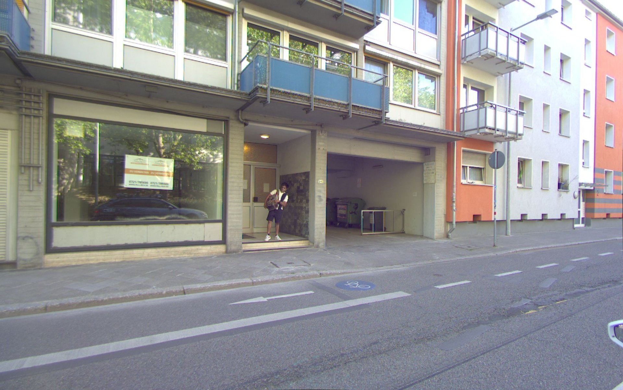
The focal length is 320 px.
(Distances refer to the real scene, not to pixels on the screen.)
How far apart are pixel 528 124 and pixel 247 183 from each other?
13.6 meters

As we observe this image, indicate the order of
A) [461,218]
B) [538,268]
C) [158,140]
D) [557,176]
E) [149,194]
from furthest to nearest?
[149,194] → [557,176] → [461,218] → [158,140] → [538,268]

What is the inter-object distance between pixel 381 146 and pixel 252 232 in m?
5.44

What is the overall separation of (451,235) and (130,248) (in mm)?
10961

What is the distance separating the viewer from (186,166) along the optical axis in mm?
13339

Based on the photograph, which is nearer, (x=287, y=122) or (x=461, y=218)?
(x=287, y=122)

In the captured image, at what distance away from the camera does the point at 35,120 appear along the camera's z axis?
6.22m

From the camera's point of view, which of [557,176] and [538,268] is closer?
[538,268]

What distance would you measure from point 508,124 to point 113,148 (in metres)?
16.3

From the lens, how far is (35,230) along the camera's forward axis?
20.5 ft

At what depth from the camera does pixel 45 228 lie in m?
6.37

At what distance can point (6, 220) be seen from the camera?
6100 mm

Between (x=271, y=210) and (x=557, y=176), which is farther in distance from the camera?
(x=557, y=176)

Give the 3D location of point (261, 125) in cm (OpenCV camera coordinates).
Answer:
(-148, -196, 904)

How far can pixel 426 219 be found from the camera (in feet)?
40.6

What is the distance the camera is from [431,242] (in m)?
10.7

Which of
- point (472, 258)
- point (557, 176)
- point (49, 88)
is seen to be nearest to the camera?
point (49, 88)

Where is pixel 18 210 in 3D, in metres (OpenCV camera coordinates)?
(-5.67, 0.24, 6.13)

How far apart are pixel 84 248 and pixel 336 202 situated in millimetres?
11139

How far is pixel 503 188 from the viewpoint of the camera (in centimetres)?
1416

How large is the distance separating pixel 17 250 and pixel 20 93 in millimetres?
2873

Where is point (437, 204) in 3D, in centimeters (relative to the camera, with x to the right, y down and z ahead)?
(473, 27, 1222)

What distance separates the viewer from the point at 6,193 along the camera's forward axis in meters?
6.12
